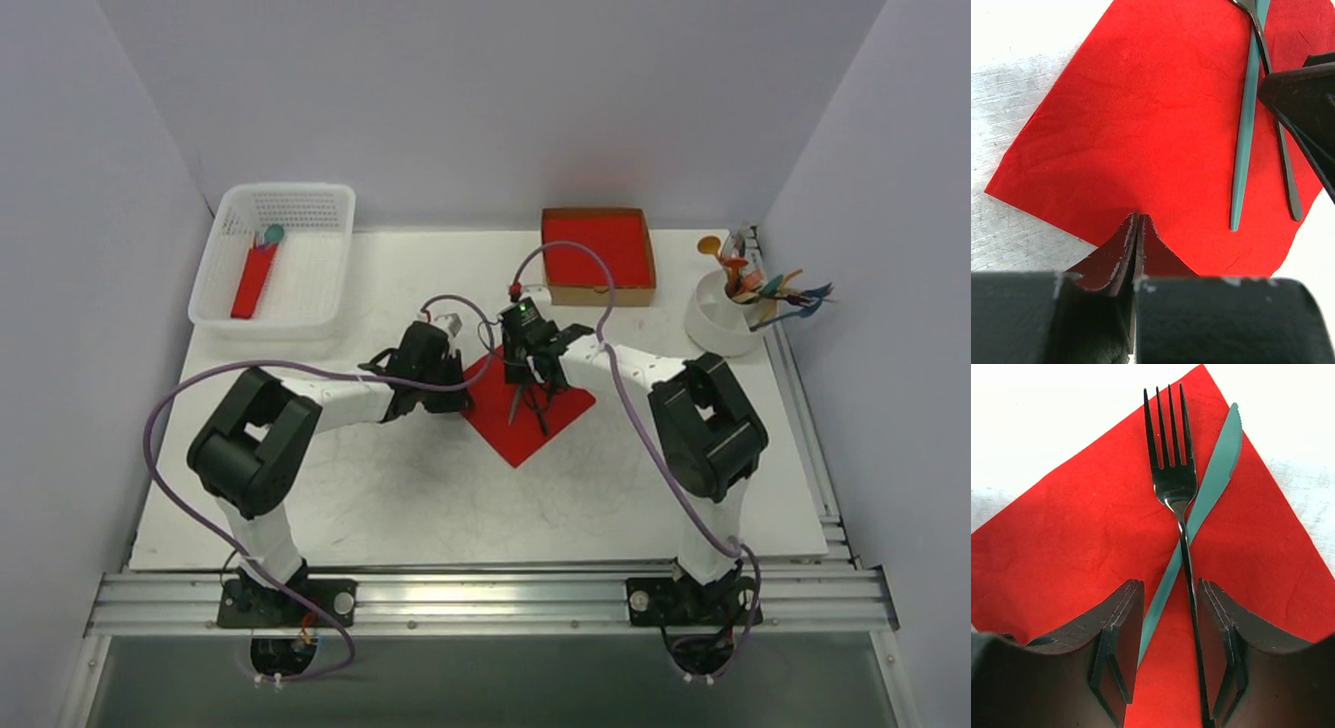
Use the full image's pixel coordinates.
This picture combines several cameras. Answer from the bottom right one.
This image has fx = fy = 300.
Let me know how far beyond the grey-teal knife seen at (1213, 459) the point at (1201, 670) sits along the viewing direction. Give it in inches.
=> 1 inch
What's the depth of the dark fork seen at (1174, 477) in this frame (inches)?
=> 6 inches
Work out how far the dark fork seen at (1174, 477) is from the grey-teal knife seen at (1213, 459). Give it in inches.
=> 1 inch
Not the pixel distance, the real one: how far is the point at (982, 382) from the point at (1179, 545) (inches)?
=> 5 inches
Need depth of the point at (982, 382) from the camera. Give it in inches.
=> 7 inches
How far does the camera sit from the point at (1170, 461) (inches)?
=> 6 inches
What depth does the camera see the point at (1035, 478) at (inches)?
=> 7 inches
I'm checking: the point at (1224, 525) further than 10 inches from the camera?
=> no
